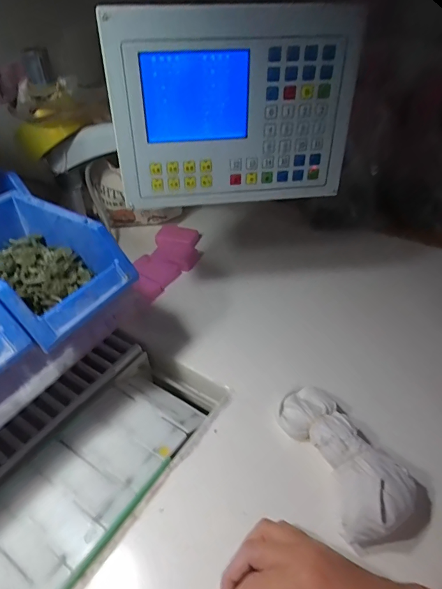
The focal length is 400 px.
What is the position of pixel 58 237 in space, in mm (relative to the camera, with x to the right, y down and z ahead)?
(-183, -65, 453)

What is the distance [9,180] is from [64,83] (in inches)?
6.91

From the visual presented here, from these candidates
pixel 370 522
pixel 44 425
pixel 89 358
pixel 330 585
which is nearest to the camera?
pixel 330 585

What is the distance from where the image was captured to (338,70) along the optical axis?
415mm

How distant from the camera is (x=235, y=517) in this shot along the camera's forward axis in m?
0.38

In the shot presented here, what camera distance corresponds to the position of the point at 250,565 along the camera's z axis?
0.31 m

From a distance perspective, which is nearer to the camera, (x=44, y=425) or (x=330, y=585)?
(x=330, y=585)

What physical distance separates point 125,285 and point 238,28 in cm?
27.0

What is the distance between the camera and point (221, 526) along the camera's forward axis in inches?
14.61

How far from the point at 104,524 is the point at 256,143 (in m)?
0.41

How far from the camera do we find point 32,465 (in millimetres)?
408

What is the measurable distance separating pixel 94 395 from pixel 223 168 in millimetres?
299

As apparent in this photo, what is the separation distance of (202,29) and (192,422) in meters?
0.40

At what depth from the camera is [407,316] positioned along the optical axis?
60.4cm

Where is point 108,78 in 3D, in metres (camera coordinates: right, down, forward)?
(-0.108, -0.207, 0.386)

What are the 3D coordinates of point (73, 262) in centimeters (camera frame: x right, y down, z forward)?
(-16.0, -3.4, 43.5)

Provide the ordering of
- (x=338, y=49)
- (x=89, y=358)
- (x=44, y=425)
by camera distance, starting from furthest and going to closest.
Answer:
(x=89, y=358)
(x=44, y=425)
(x=338, y=49)

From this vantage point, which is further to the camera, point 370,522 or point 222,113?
point 222,113

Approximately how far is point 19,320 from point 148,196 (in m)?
0.19

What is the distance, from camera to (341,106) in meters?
0.44

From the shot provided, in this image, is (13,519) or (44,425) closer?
(13,519)

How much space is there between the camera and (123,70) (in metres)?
0.38

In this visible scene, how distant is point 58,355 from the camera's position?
0.38 meters
